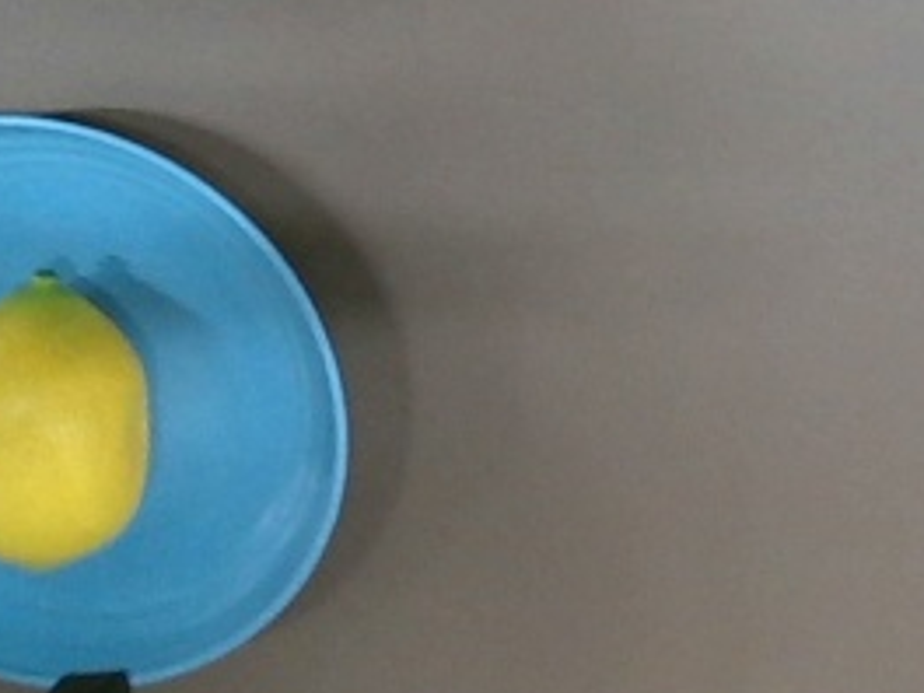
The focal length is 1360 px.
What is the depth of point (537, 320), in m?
0.440
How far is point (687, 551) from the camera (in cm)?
45.9
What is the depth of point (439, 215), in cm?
43.2
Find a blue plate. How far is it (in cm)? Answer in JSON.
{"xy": [218, 344], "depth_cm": 43.3}
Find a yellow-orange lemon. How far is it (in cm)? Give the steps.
Pixel: (43, 428)
Endpoints: (40, 278), (40, 568)
Apparent size = 568 - 278 = 290 px
Physical size ≈ 8.8 cm
Depth = focal length · physical size / apparent size = 1360 · 8.8 / 290 = 41.3 cm
